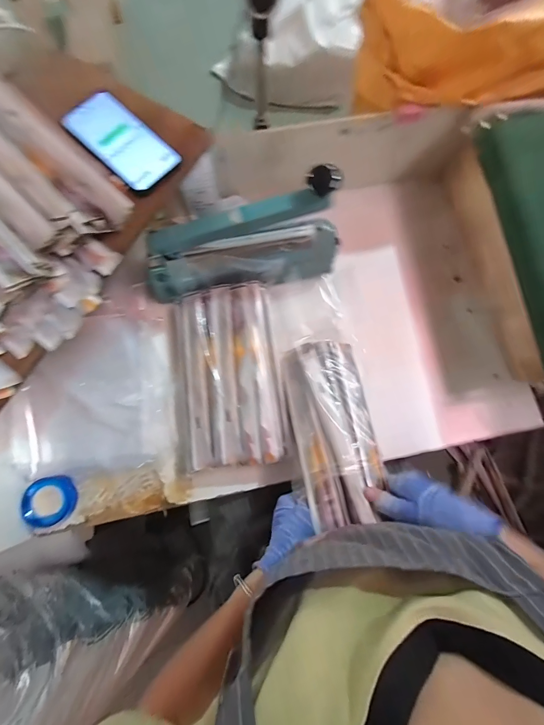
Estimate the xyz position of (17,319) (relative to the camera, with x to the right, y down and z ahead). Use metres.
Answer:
(-0.297, -0.051, 0.378)

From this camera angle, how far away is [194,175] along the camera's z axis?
1.576ft

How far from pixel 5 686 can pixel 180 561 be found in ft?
1.687

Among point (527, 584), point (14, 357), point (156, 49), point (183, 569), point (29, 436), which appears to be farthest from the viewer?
point (156, 49)

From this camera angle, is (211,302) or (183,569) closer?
(211,302)

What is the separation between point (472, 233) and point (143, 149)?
1.841 ft

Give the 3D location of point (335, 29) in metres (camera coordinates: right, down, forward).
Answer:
(0.229, -1.208, 1.173)

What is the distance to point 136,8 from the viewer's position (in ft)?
4.214

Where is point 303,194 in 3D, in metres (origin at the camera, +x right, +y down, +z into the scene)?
(0.041, -0.219, 0.420)

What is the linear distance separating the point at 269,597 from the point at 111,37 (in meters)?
1.979

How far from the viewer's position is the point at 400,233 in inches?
24.90

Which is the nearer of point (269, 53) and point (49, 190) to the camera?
point (49, 190)

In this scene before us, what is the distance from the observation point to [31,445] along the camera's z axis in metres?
0.489

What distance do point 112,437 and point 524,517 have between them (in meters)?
1.195

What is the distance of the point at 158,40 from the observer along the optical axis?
1.343 m

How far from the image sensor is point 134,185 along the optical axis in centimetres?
42.6

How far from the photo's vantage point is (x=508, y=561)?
224 mm

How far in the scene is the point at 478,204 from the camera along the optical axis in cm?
56.6

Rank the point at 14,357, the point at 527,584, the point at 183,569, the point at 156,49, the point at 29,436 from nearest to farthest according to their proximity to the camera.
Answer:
the point at 527,584 → the point at 14,357 → the point at 29,436 → the point at 183,569 → the point at 156,49

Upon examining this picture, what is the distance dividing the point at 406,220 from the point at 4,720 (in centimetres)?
95.3

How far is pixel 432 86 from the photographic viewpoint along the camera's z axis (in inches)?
19.04

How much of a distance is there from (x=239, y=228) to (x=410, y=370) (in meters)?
0.359

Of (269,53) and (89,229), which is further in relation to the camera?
(269,53)
